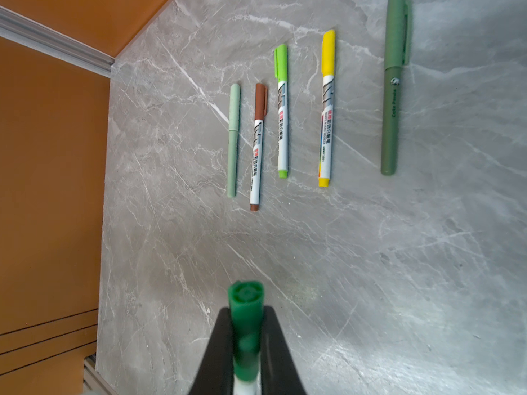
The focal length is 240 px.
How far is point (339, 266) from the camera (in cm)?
22.1
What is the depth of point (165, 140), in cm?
43.9
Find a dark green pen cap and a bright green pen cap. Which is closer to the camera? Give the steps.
Dark green pen cap: at (245, 293), depth ≈ 8.8 cm
Bright green pen cap: at (281, 52), depth ≈ 27.5 cm
Comparison: 8.8 < 27.5
Answer: dark green pen cap
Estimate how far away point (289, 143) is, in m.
0.268
